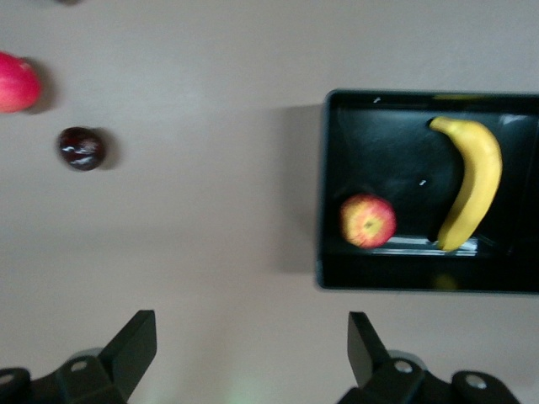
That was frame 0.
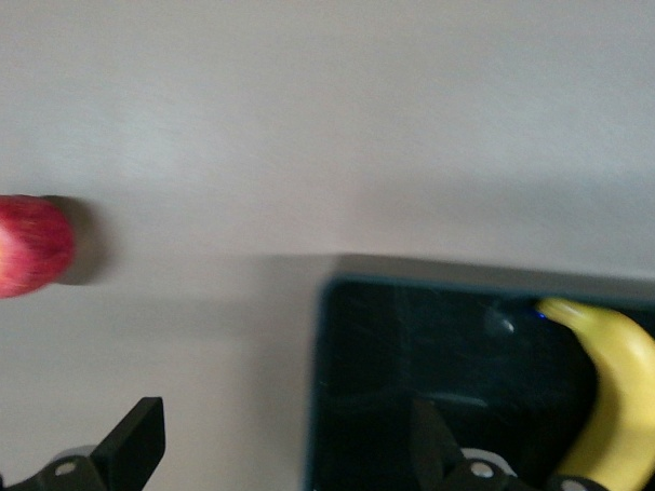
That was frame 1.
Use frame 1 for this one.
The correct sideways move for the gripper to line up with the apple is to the left.
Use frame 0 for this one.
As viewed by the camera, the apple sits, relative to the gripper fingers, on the right.
